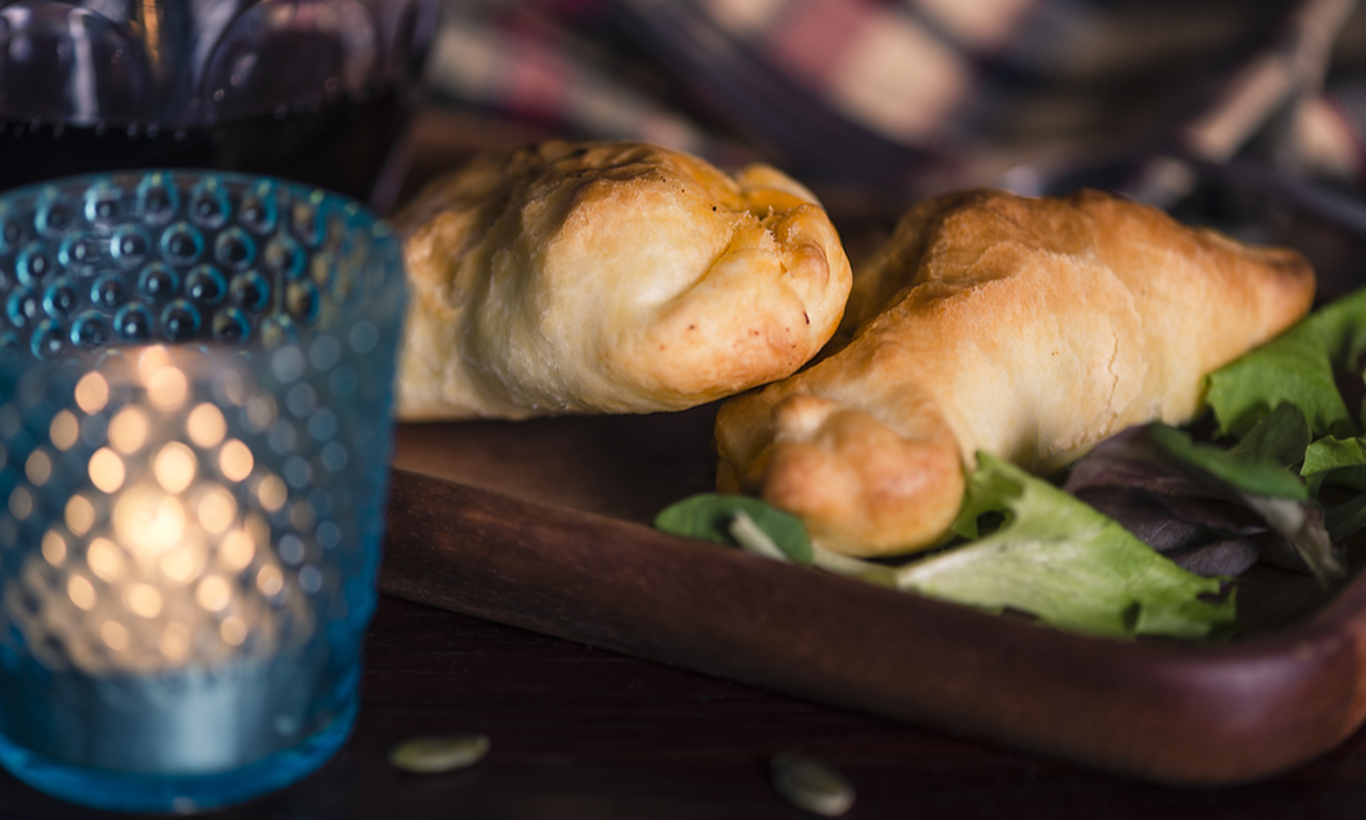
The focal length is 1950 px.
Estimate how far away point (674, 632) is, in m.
0.32
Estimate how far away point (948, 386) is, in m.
0.35
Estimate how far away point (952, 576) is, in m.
0.32
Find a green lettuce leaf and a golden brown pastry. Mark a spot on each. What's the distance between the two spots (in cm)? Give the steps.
Green lettuce leaf: pixel (1063, 566), depth ≈ 32.8 cm
Golden brown pastry: pixel (999, 356), depth ≈ 36.1 cm
Gap across the image ≈ 3.7 cm
Depth gap = 36.1 - 32.8 = 3.3 cm
Total distance = sqrt(gap across the image^2 + depth gap^2) = sqrt(3.7^2 + 3.3^2) = 5.0 cm
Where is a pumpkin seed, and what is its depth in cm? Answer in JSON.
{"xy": [440, 753], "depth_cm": 30.8}
